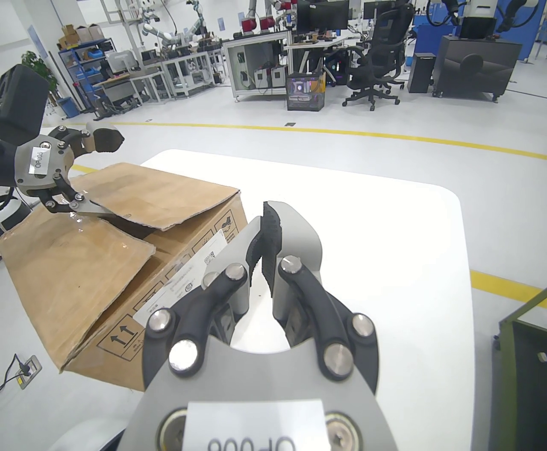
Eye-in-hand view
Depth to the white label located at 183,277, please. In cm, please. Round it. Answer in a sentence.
Seen from the camera, the white label located at 183,277 lies at a depth of 23 cm.
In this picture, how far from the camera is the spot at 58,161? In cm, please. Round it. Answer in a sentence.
In this image, the depth of the spot at 58,161 is roughly 25 cm.
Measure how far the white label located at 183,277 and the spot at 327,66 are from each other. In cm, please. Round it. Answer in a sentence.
The Euclidean distance from the white label located at 183,277 to the spot at 327,66 measures 436 cm.
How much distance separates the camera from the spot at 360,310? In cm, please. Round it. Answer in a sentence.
In camera coordinates, the spot at 360,310 has a depth of 30 cm.
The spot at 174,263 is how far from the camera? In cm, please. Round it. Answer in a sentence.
The camera is separated from the spot at 174,263 by 21 cm.
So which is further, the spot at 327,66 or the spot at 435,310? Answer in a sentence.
Between the spot at 327,66 and the spot at 435,310, the greater distance from the camera belongs to the spot at 327,66.
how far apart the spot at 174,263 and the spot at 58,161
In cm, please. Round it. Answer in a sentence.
The distance separating the spot at 174,263 and the spot at 58,161 is roughly 21 cm.
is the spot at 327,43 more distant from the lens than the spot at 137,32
no
